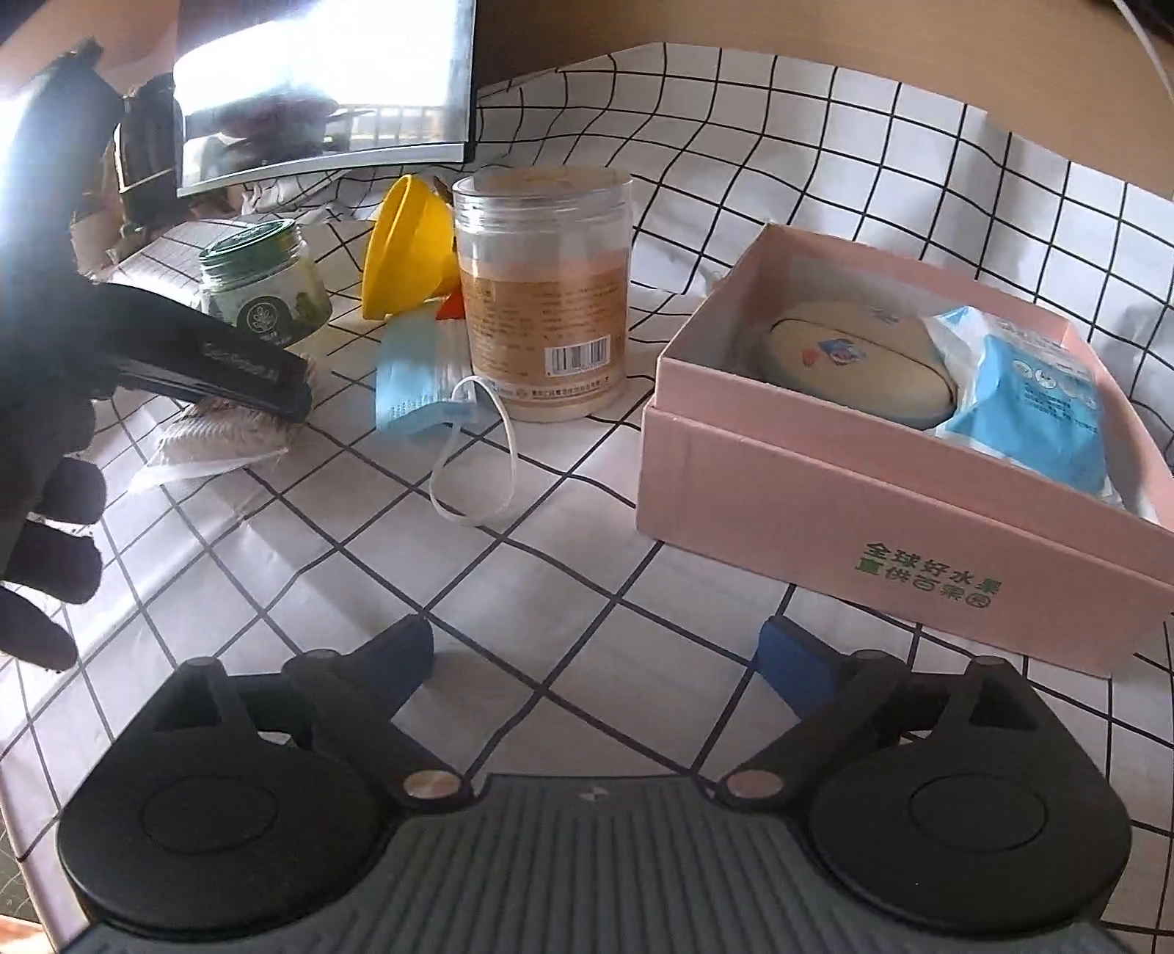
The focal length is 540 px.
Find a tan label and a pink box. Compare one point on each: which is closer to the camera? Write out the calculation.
Tan label: pixel (548, 343), depth ≈ 20.2 cm
Pink box: pixel (764, 478), depth ≈ 13.8 cm
Depths: 13.8 < 20.2
Answer: pink box
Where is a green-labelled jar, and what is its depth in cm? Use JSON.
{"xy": [263, 282], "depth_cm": 23.7}
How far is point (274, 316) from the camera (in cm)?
24.6
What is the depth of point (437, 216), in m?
0.274
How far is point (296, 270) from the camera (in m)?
0.251
